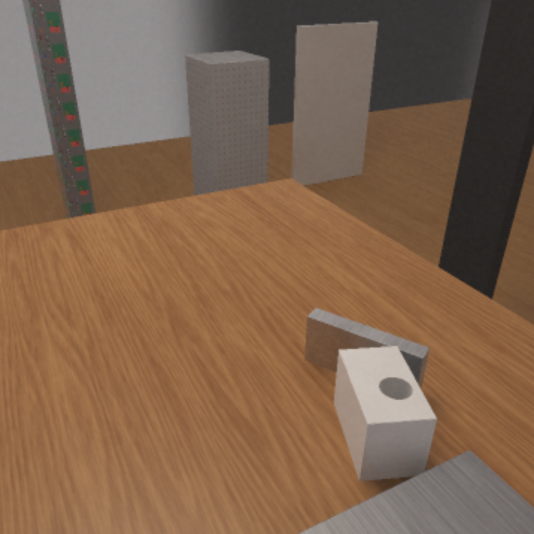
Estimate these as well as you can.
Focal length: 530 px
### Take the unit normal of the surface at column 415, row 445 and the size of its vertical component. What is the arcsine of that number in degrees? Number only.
0

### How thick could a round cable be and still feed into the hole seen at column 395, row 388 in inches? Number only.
1.1

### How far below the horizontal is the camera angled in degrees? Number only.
29

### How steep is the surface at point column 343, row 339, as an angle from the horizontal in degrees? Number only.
89

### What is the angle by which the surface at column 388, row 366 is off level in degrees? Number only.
0

